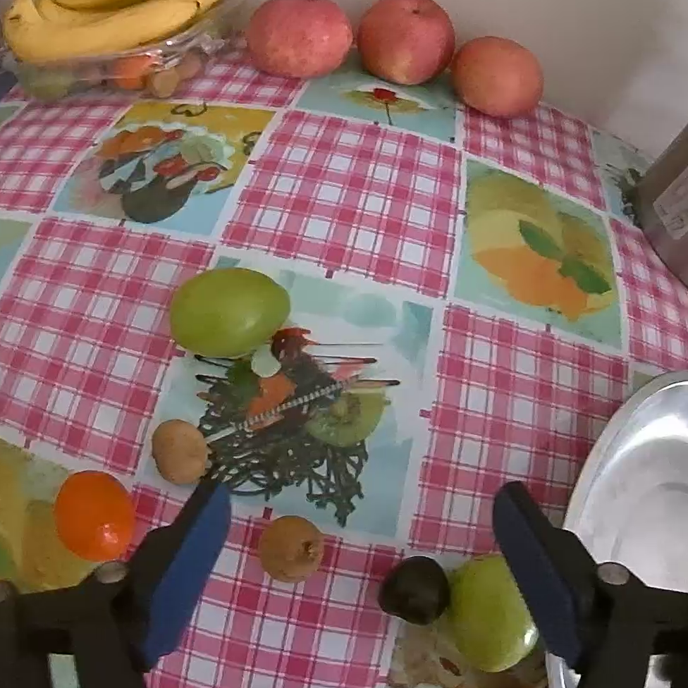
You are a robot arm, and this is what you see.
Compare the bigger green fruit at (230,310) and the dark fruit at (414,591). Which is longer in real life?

bigger green fruit

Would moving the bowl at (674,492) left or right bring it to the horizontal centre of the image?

left

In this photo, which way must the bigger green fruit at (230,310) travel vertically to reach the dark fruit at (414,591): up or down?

down

